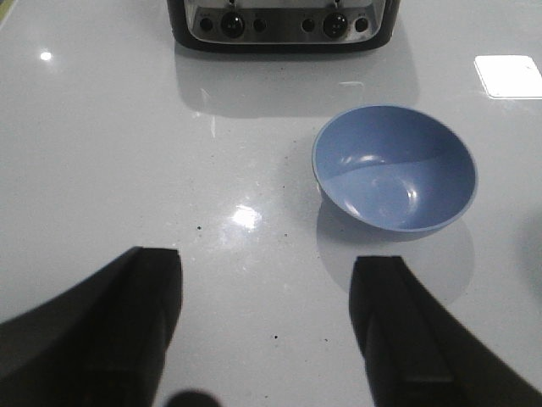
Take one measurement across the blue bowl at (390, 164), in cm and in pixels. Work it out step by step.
Real span ≈ 13.3 cm
Edge pixels: (313, 169), (475, 169)
Span in pixels = 475 - 313 = 162 px
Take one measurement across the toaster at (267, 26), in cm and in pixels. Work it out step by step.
Real span ≈ 25.5 cm
Edge pixels: (172, 26), (393, 26)
Span in pixels = 393 - 172 = 221 px
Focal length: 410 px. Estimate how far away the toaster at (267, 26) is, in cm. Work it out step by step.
Depth = focal length × real span / span in pixels = 410 × 25.5 / 221 = 47.3 cm
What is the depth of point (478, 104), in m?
0.466
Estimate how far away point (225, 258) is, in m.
0.358
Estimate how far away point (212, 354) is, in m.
0.314
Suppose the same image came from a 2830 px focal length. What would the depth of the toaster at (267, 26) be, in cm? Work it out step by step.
Depth = focal length × real span / span in pixels = 2830 × 25.5 / 221 = 326.5 cm
